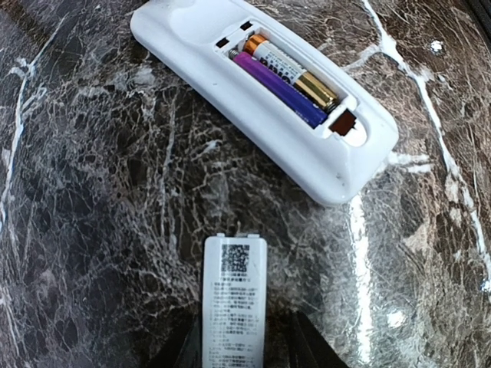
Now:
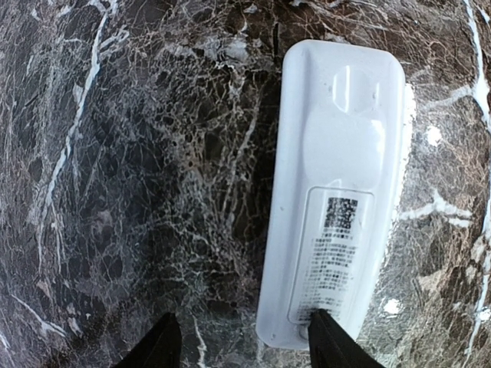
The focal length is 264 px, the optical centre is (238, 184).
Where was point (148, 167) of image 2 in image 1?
[79, 211]
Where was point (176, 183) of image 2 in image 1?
[108, 220]
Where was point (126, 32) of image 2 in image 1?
[44, 89]
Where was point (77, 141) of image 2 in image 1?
[10, 204]
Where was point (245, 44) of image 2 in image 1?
[151, 69]
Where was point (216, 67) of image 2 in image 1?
[127, 96]
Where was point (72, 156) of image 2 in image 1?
[7, 221]
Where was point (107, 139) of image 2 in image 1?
[37, 193]
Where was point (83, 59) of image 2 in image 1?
[8, 123]
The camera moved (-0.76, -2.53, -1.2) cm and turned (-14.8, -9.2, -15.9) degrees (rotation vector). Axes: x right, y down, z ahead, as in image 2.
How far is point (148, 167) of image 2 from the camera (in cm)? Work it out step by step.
In image 1: (79, 211)
Lens distortion: too large to triangulate
Estimated depth ≈ 12.4 cm
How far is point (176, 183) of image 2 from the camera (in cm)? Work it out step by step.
In image 1: (108, 220)
Lens distortion: too large to triangulate
Estimated depth ≈ 12.2 cm
